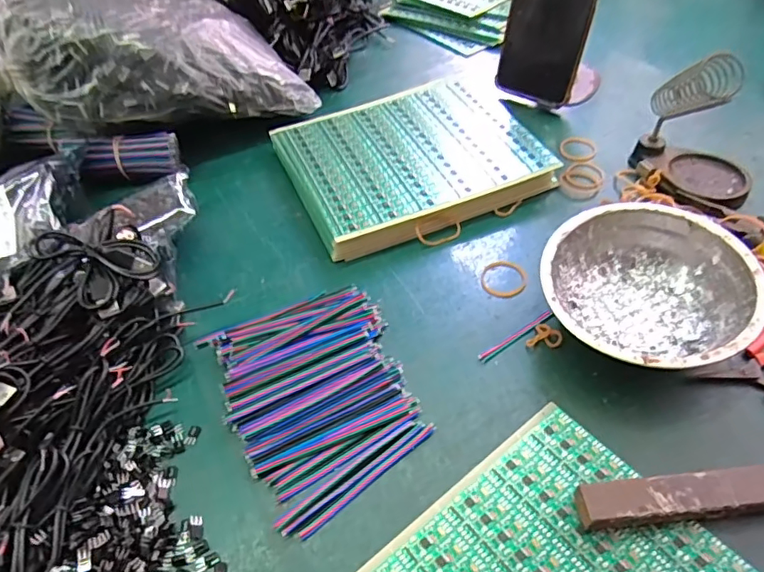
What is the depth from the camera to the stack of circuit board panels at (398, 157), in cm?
46.8
